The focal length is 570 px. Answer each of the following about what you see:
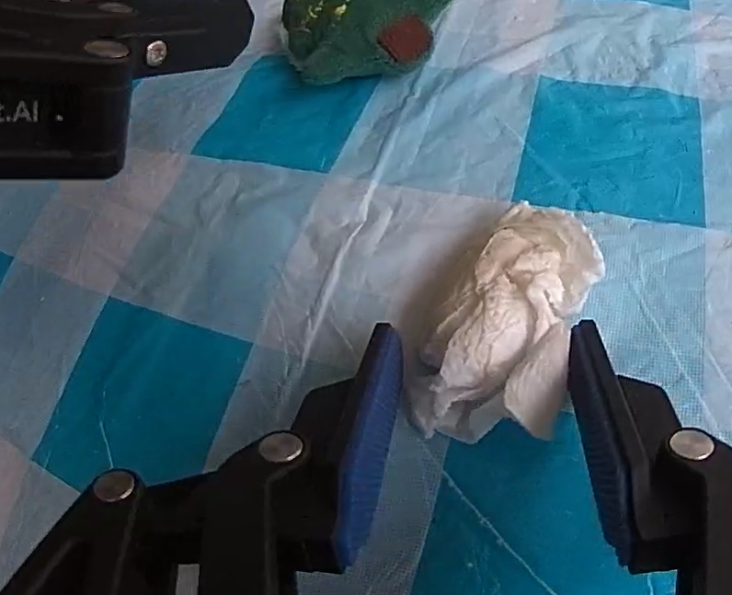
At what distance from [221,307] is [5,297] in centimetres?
9.2

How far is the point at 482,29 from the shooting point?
0.189 meters

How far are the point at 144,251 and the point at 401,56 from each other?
10.2cm

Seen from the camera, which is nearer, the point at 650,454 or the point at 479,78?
the point at 650,454

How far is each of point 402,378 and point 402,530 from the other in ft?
0.113

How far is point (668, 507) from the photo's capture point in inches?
2.60

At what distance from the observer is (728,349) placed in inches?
4.45

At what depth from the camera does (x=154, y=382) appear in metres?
0.144

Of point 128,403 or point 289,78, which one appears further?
point 289,78

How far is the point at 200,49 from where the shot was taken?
0.115 m

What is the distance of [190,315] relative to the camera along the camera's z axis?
15.2cm

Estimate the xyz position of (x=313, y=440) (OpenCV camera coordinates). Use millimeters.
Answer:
(-9, 23, 88)

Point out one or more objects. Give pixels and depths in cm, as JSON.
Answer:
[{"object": "bench", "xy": [670, 28], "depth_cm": 17.1}]

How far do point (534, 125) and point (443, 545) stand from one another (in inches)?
4.79

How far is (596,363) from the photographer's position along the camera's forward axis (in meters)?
0.096

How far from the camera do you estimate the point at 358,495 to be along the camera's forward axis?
0.263ft

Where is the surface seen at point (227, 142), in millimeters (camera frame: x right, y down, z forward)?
(-49, -51, 184)
